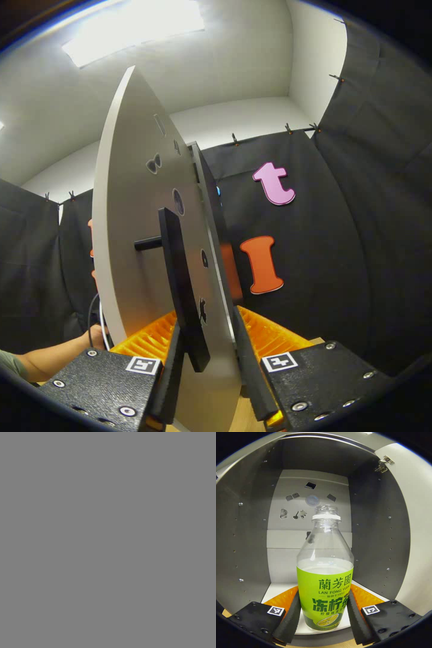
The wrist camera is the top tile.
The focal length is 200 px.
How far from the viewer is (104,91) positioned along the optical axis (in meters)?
1.336

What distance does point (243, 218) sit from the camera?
0.788 meters

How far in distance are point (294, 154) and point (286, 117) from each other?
3.872ft

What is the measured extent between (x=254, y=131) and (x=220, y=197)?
1.207 meters

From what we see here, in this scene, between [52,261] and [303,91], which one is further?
[303,91]

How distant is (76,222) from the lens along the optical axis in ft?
3.410

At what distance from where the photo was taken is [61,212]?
4.065 ft

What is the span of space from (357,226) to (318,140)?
0.554 meters

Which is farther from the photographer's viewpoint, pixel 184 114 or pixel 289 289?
pixel 184 114

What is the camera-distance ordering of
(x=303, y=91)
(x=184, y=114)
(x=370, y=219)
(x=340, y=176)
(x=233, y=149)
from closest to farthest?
(x=370, y=219)
(x=340, y=176)
(x=233, y=149)
(x=303, y=91)
(x=184, y=114)

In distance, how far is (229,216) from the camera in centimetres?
80.6

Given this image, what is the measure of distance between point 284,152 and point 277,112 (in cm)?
124.3

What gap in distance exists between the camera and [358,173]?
0.625 meters

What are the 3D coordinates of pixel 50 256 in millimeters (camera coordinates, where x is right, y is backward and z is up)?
(-1100, -919, -305)

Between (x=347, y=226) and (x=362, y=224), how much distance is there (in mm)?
69

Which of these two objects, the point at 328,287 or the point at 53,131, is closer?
the point at 328,287

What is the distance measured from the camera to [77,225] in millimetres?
1027

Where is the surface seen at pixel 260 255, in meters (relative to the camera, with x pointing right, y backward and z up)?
(0.172, -0.714, -0.169)

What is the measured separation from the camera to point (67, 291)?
83.8 centimetres

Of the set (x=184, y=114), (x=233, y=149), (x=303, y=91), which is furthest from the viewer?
(x=184, y=114)

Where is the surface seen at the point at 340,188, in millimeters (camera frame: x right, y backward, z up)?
(561, -736, 145)

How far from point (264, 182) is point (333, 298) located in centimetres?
61.8

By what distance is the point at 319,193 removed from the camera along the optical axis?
747mm
